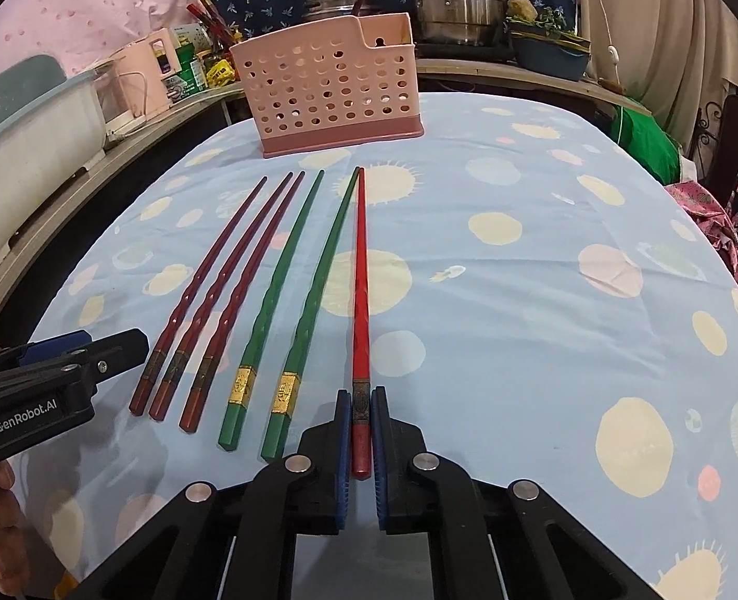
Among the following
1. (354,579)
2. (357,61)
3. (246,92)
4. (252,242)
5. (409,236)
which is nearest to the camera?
(354,579)

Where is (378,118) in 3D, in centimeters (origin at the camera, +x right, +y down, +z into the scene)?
(1.1, -19.0, 30.0)

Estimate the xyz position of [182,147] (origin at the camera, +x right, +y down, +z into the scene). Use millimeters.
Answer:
(-431, -366, 603)

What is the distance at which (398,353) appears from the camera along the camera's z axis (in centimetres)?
14.0

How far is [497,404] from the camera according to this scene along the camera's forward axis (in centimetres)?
11.7

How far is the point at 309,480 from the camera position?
0.07m

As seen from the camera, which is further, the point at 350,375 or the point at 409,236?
the point at 409,236

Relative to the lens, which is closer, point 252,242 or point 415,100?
point 252,242

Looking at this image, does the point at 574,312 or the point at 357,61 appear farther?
the point at 357,61

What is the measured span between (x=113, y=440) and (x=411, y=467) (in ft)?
0.53

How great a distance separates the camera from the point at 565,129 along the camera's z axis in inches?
12.79

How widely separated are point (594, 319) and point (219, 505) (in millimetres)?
173

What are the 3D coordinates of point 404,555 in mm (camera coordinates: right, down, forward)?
(13, 86, 83)

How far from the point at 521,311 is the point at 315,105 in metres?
0.28

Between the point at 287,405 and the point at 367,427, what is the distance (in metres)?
0.04

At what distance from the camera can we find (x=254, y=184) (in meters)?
0.28

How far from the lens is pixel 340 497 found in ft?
0.21

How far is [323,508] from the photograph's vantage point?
0.06 metres

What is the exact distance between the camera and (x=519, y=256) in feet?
0.56

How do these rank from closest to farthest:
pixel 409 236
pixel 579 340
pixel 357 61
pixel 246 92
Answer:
pixel 579 340 < pixel 409 236 < pixel 357 61 < pixel 246 92

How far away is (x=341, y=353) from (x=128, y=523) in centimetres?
13.7

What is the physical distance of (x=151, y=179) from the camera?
0.57 meters

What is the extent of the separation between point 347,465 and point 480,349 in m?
0.08
